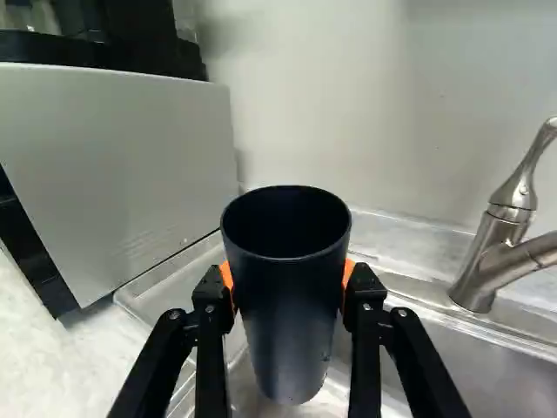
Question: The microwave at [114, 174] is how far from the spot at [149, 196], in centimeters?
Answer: About 5.9 cm, straight-line.

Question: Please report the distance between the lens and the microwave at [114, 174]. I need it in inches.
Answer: It's about 11.1 in away.

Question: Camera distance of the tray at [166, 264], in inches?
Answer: The tray at [166, 264] sits about 15.2 in away.

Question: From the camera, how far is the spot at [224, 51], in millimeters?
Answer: The camera is 467 mm from the spot at [224, 51].

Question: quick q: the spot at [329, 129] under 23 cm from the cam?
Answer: no

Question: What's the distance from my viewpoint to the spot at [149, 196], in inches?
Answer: It's roughly 13.1 in from the lens.

